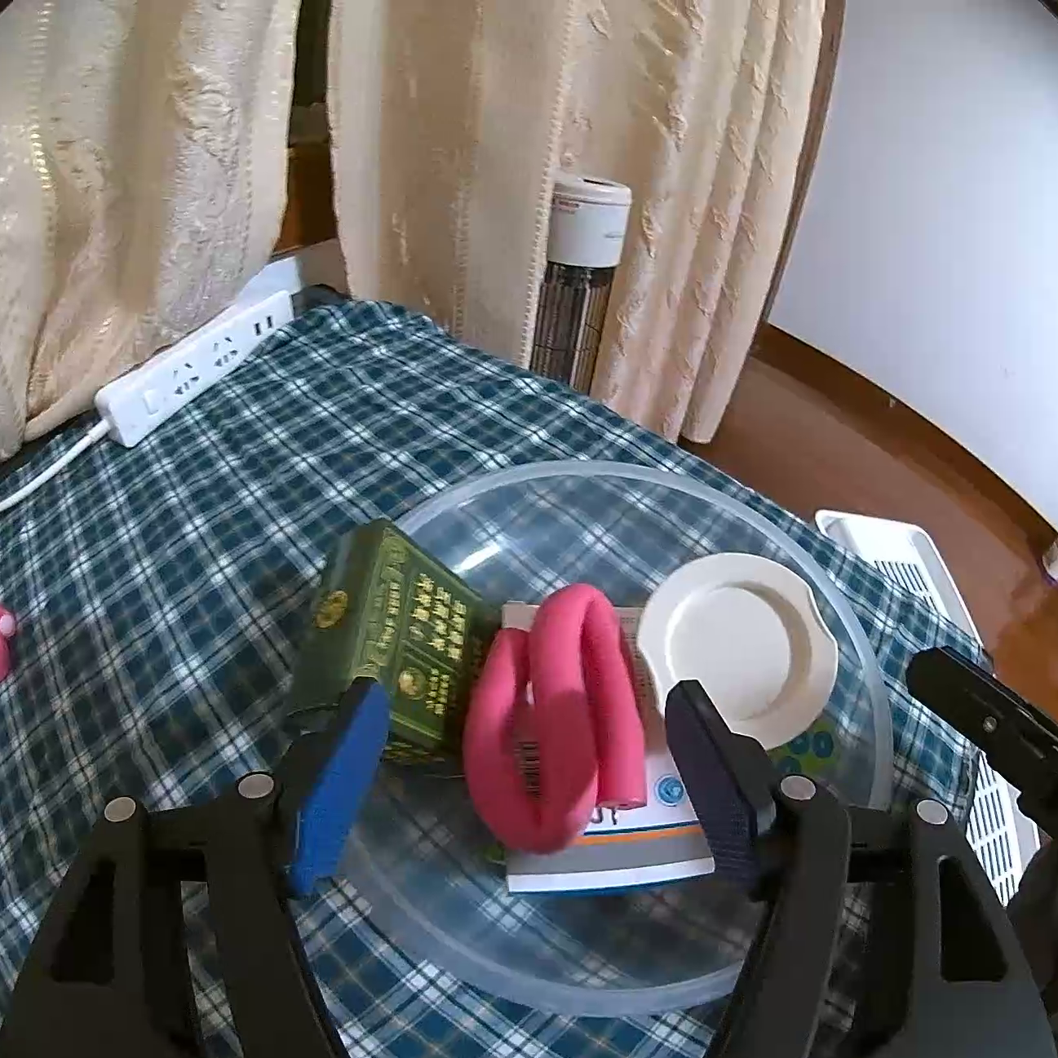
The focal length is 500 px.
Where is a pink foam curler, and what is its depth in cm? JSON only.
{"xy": [553, 719], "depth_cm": 13.2}
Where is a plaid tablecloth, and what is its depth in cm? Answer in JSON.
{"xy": [213, 523], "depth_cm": 23.5}
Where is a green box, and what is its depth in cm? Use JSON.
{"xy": [405, 641], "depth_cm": 14.4}
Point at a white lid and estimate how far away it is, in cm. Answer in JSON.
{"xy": [743, 649], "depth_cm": 14.6}
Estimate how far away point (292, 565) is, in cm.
22.2
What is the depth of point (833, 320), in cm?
185.2
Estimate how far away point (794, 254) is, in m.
1.78
